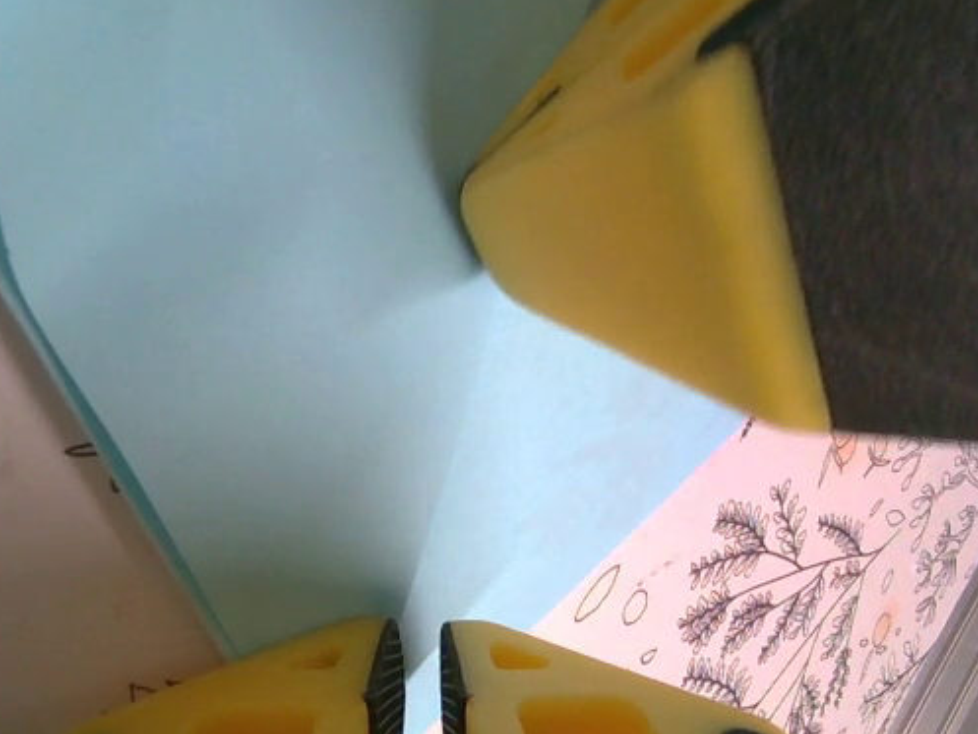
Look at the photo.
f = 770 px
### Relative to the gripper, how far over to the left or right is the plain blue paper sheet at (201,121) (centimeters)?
left: 2.0cm

